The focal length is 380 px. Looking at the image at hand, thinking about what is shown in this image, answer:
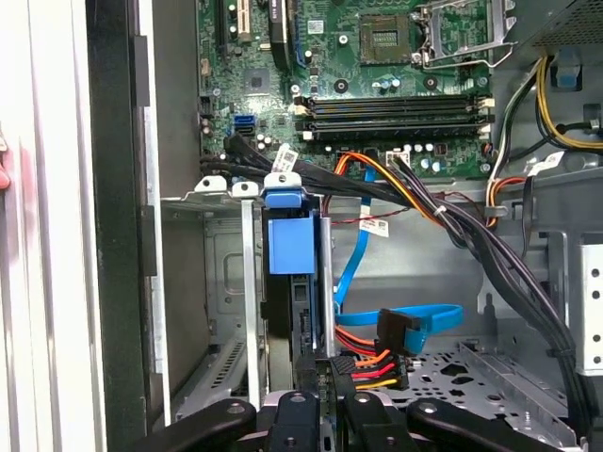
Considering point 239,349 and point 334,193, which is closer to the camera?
point 334,193

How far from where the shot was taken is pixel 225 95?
1.036 feet

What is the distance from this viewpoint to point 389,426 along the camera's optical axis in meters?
0.09

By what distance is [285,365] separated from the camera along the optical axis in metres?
0.18

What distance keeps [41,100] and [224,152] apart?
0.640 ft

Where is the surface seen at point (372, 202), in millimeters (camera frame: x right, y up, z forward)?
(54, 20, 274)

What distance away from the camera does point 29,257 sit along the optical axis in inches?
13.54

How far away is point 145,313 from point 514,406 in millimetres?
219

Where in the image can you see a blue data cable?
(415, 324)

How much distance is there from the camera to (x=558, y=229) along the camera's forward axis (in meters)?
0.23

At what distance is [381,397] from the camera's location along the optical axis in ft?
0.39

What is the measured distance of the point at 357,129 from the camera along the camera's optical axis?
0.978 feet

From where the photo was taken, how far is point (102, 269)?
16.2 cm

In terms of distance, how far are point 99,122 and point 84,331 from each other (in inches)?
10.07

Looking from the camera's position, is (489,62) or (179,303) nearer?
(179,303)

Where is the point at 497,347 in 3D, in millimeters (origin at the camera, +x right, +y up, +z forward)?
(170, -100, 318)

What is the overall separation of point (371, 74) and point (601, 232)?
0.20m

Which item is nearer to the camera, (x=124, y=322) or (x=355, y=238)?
(x=124, y=322)
